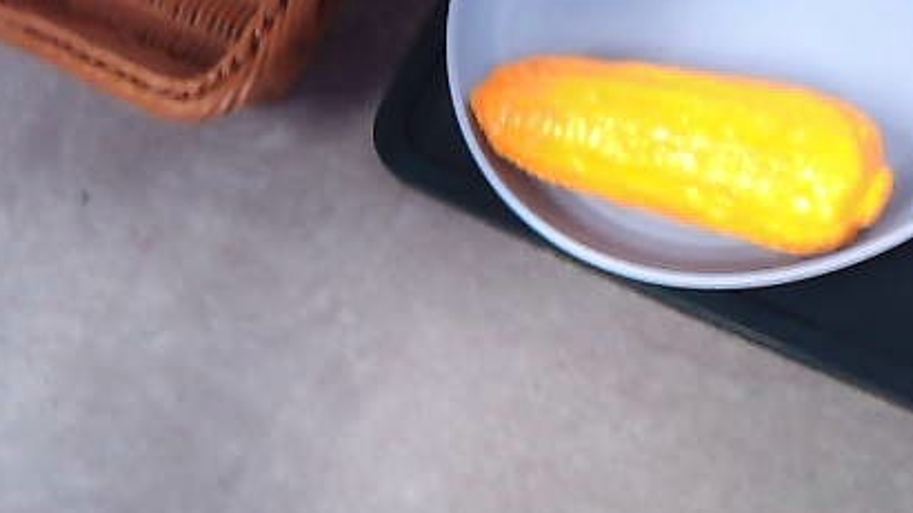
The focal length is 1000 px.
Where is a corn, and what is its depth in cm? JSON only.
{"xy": [771, 163], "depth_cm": 28.7}
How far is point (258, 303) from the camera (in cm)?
39.8
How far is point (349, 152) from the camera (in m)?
0.398
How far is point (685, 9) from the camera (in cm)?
35.4
